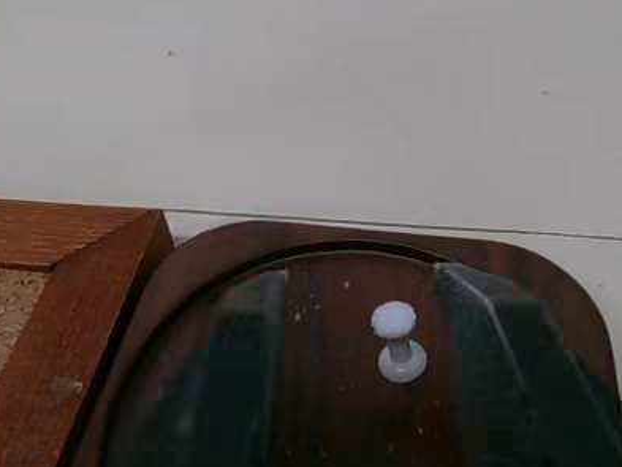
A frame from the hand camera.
| depth to the tray at (x=350, y=368) | 118 mm |
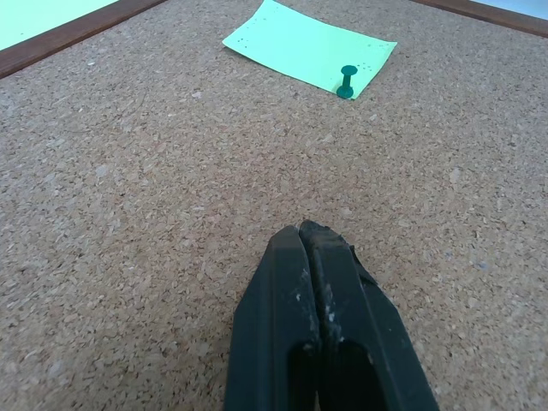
| depth to the green pushpin at (x=347, y=83) | 152 mm |
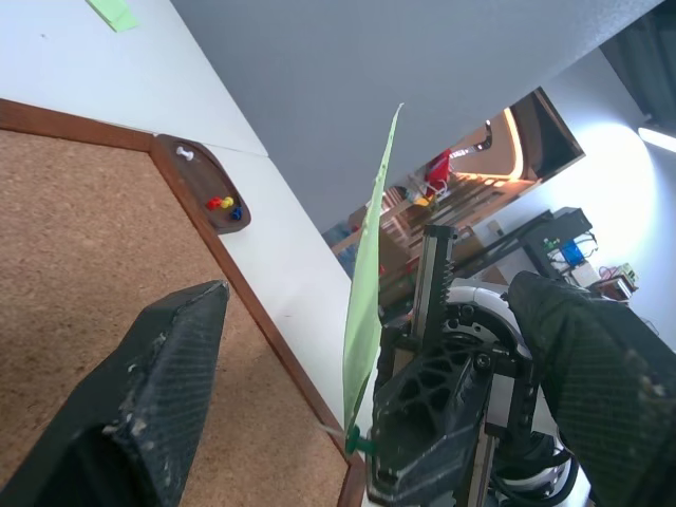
| depth to pixel (x=168, y=160) | 305 mm |
